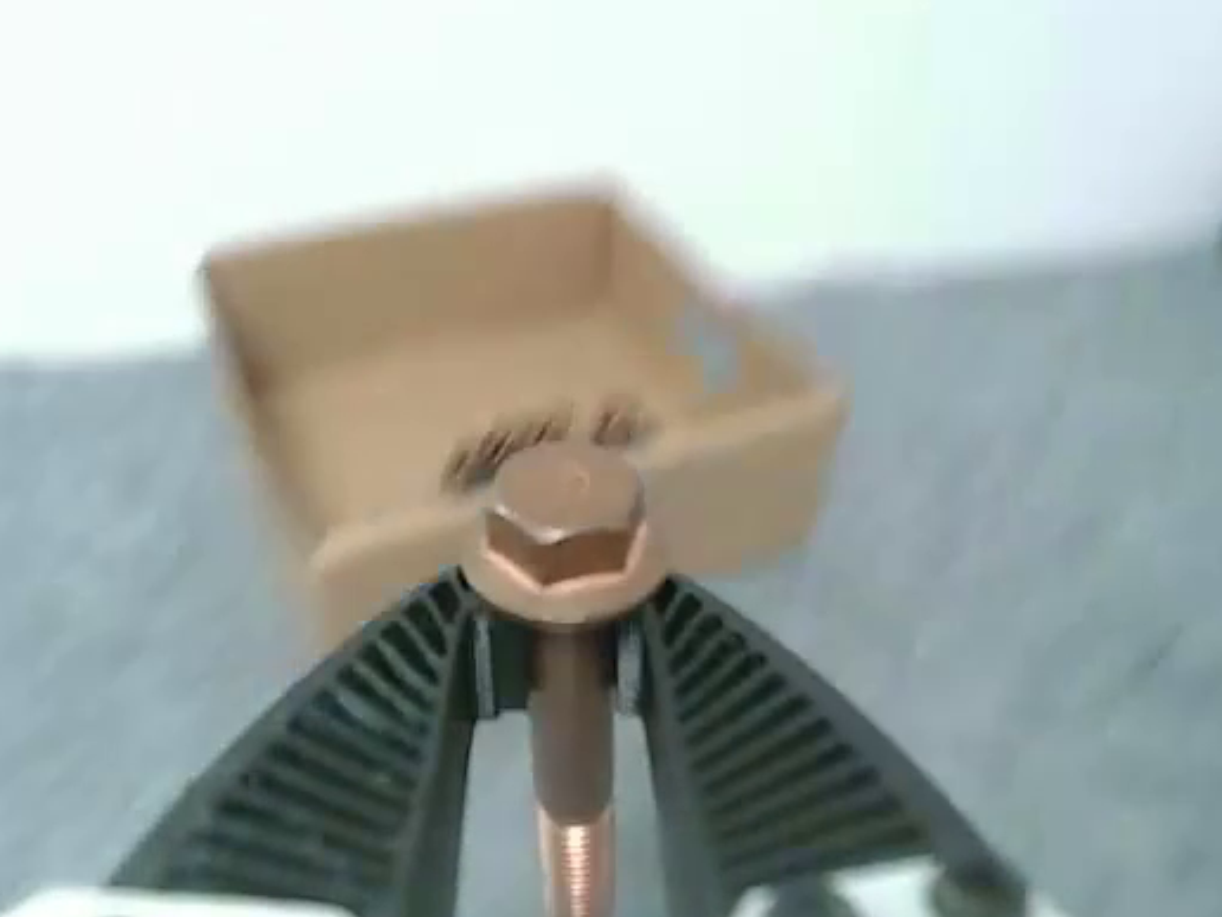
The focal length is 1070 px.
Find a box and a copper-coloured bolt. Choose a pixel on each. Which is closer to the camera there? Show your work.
Box: at (399, 351), depth: about 50.1 cm
Copper-coloured bolt: at (567, 558), depth: about 11.3 cm
Comparison: 11.3 < 50.1
Closer to the camera: copper-coloured bolt
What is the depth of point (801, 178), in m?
0.561
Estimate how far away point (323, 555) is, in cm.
30.6
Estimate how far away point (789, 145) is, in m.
0.547
